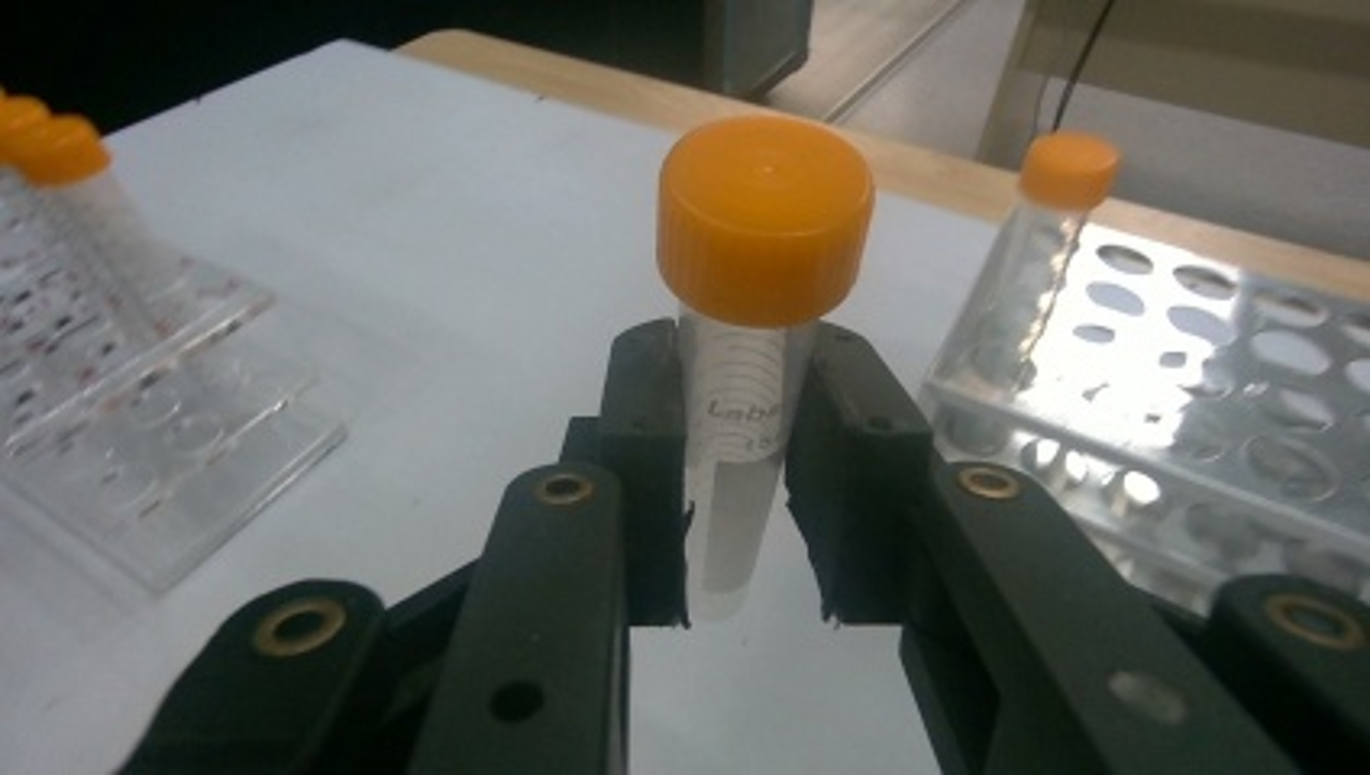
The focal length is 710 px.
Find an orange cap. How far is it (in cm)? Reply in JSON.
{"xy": [1067, 175], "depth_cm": 16.8}
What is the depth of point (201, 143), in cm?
43.3
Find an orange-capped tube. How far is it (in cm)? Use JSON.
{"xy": [767, 192], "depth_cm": 6.4}
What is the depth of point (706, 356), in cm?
8.0
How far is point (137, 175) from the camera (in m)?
0.41
